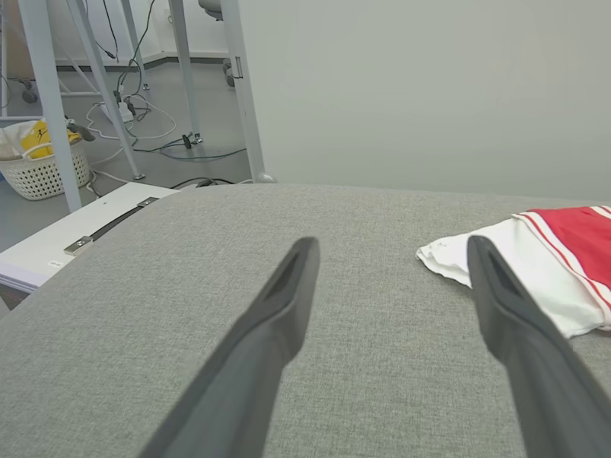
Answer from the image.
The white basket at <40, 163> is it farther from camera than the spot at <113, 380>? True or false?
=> True.
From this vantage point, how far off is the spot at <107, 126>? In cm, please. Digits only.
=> 185.8
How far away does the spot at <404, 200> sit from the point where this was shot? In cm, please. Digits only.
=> 39.1
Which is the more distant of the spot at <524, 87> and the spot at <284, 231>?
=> spot at <524, 87>
